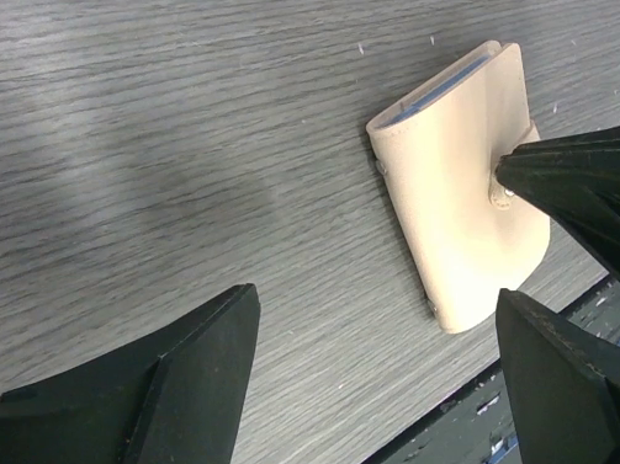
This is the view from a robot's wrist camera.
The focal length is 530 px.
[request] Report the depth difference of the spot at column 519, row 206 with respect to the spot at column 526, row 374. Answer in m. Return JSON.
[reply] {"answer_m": 0.116}
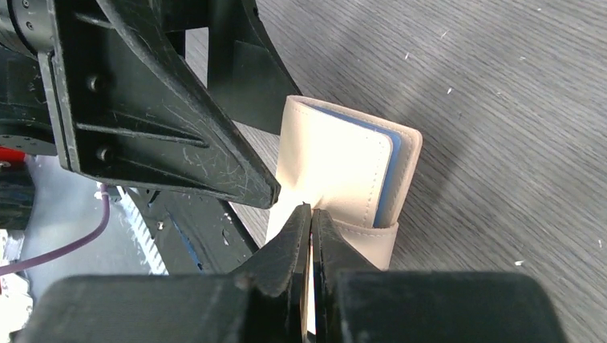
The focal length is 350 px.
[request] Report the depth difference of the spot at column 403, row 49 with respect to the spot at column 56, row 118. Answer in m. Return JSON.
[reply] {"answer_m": 0.071}
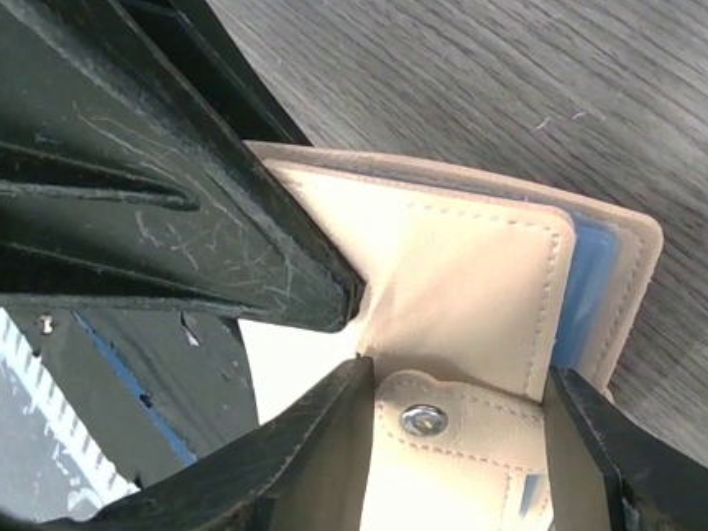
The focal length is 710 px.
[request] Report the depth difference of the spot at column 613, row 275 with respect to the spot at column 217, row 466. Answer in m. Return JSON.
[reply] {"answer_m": 0.035}
